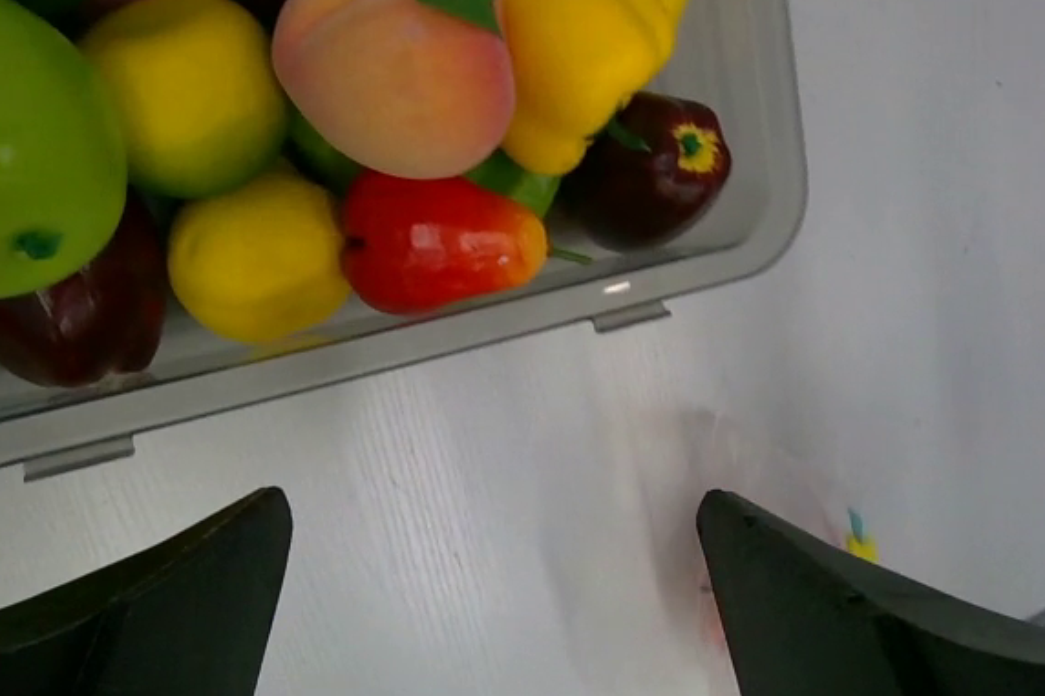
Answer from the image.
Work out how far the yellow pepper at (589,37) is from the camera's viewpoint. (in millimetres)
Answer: 248
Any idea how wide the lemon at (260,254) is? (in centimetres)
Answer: 6.7
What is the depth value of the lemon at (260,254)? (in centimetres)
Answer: 26.8
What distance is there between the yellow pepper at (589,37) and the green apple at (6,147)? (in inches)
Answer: 7.2
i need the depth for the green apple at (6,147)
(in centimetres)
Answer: 17.5
